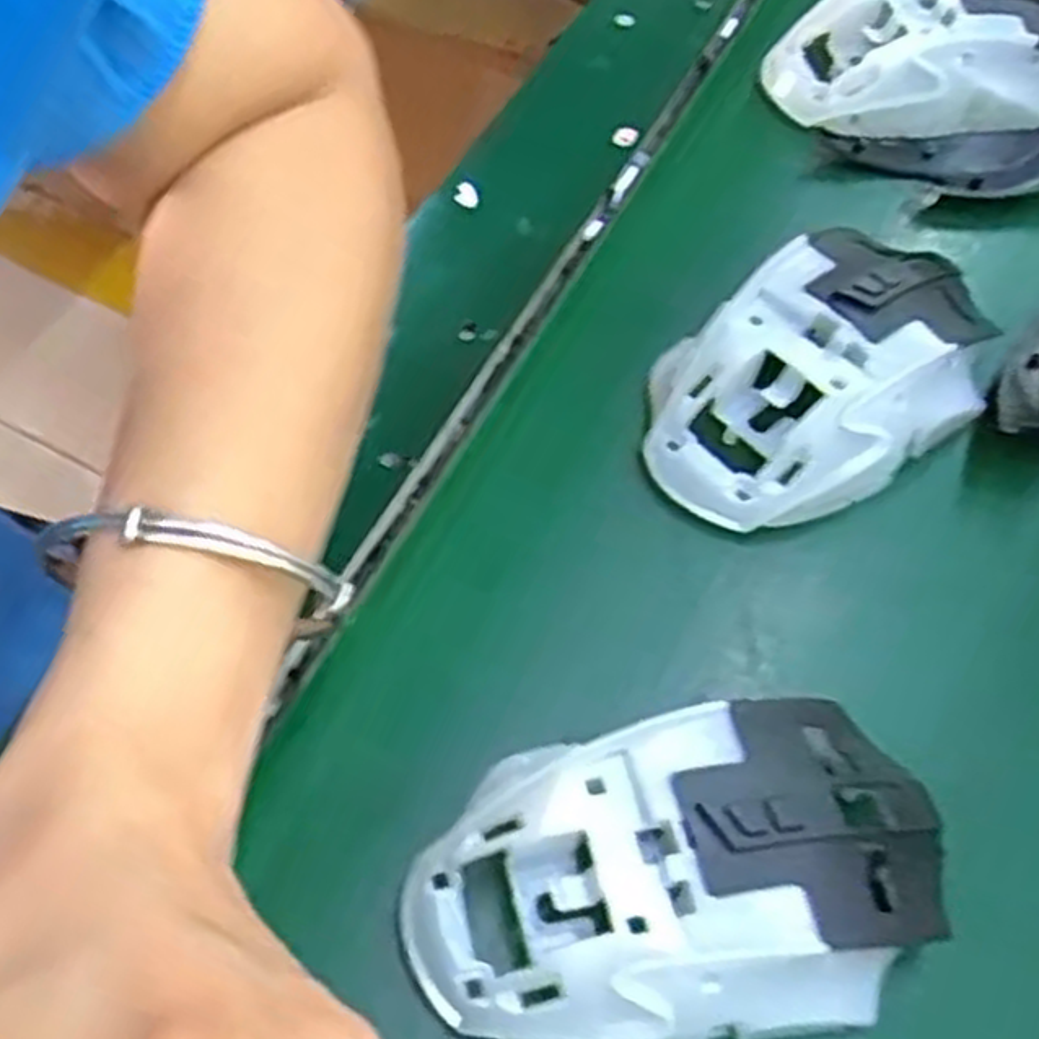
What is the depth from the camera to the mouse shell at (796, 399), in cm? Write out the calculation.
Edge pixels: (664, 496), (960, 271)
Real size parallel to the image plane ~ 10.3 cm
Size in the image = sqrt((960 - 664)**2 + (496 - 271)**2) = 372 px
Focal length ~ 1150 px
Distance from the camera = focal length * real size / size in the image = 1150 * 10.3 / 372 = 31.8 cm
